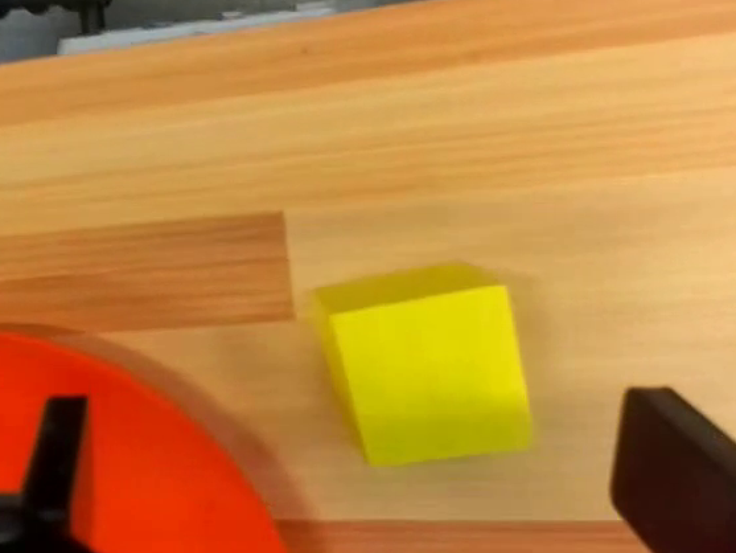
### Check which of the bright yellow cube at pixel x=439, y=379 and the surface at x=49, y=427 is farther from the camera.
The bright yellow cube at pixel x=439, y=379.

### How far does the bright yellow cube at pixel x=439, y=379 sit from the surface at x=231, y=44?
0.096 m.

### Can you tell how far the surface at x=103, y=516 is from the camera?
0.275 m.

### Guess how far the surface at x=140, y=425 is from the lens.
0.264 m.

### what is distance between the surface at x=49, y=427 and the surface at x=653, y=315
0.162 m.

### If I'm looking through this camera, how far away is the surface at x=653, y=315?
0.249 m.

